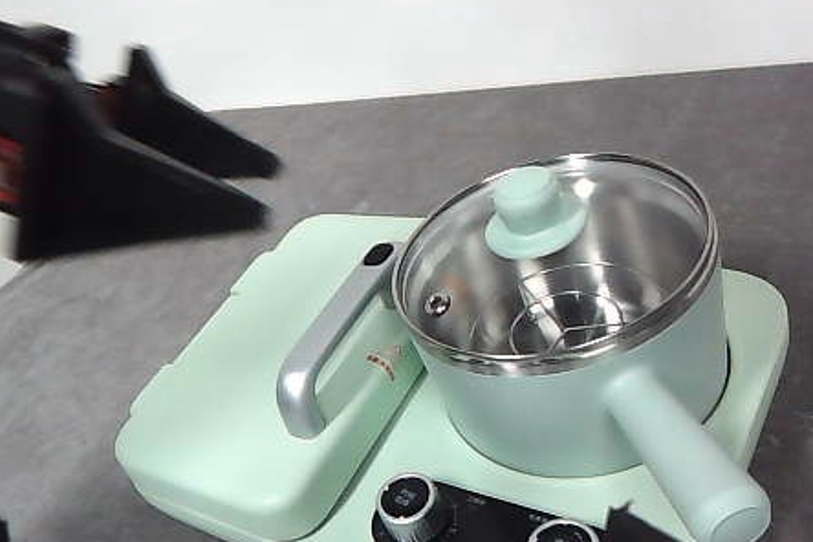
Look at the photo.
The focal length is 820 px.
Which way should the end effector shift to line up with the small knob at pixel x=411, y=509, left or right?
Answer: right
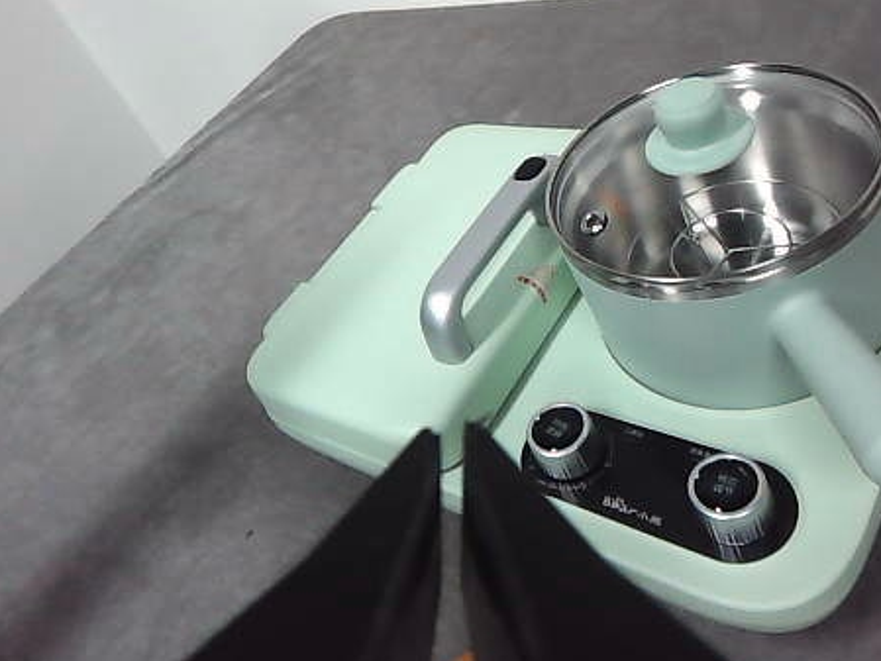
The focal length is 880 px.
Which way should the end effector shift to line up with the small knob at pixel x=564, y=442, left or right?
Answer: right
